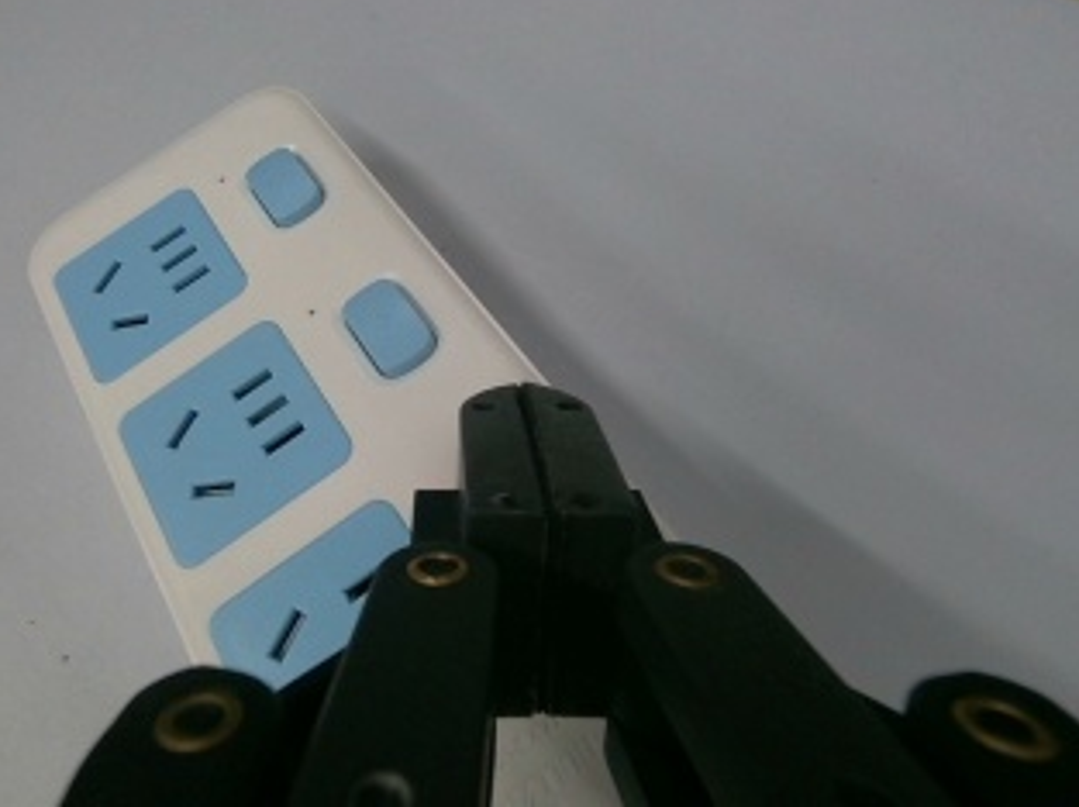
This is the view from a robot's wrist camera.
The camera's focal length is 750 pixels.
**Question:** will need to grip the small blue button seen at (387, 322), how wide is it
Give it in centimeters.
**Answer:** 1.2 centimetres.

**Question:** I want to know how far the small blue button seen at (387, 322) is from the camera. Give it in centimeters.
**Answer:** 12.8 centimetres.

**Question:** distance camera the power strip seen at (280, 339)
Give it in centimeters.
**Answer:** 13.3 centimetres.

